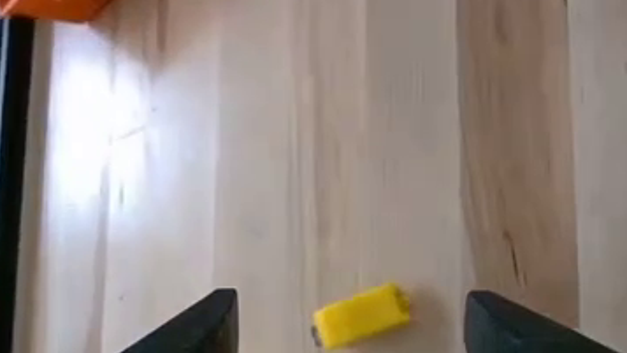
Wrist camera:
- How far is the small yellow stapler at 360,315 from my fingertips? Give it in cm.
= 12.8
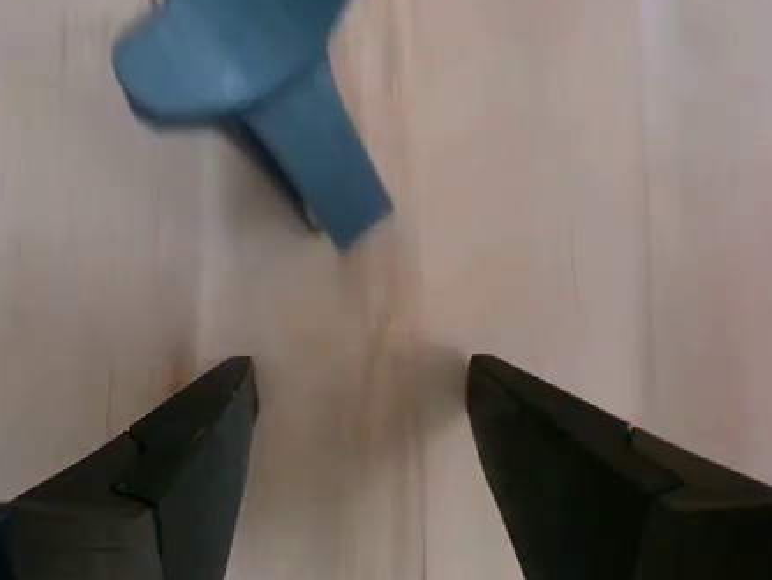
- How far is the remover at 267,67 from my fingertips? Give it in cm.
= 5.9
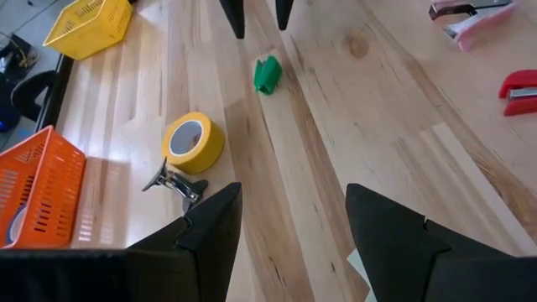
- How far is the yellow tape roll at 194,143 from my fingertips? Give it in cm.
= 18.6
